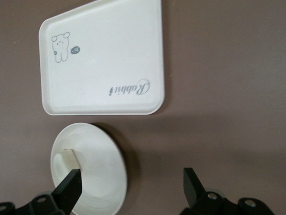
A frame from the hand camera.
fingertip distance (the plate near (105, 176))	20.8 centimetres
